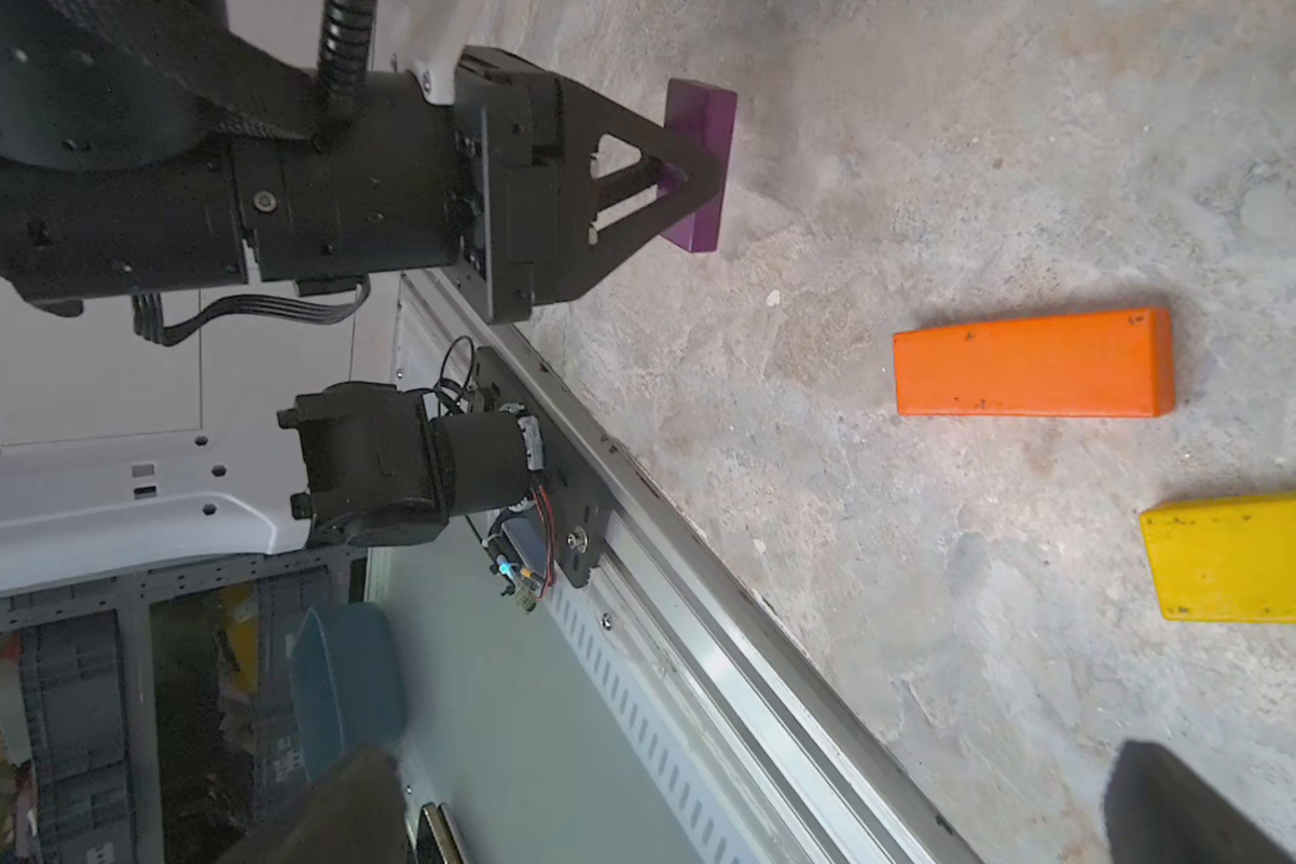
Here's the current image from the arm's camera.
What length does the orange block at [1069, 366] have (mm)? 90 mm.
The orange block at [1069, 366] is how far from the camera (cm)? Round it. 22 cm.
